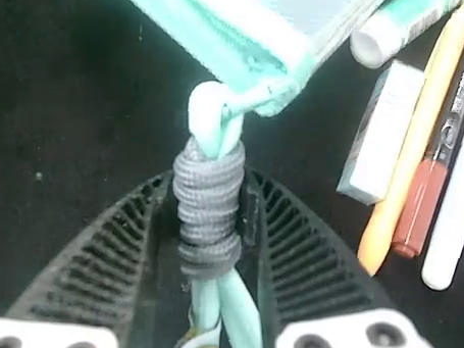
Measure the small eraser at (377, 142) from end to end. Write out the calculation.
Real span ≈ 6.5 cm
Endpoints: (357, 201), (404, 65)
Span in pixels = √((404 − 357)² + (201 − 65)²) = 144 px
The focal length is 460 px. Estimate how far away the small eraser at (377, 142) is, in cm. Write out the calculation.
Depth = focal length × real span / span in pixels = 460 × 6.5 / 144 = 20.8 cm
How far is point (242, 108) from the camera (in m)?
0.119
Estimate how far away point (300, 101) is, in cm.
20.5
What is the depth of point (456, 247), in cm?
18.7
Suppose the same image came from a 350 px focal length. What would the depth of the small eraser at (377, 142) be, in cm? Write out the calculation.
Depth = focal length × real span / span in pixels = 350 × 6.5 / 144 = 15.8 cm
